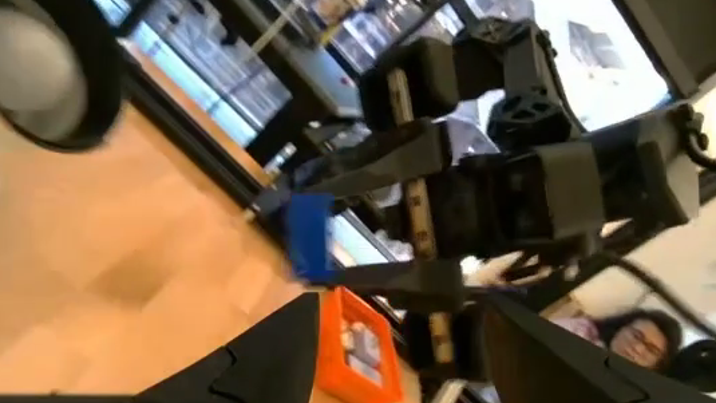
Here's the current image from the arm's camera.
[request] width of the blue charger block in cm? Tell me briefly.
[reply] Probably around 1.7 centimeters.
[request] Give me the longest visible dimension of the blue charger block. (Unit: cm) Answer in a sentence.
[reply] I'd put the blue charger block at 3.7 centimeters.
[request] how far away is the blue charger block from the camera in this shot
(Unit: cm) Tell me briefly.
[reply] Roughly 17.8 centimeters from the viewpoint.
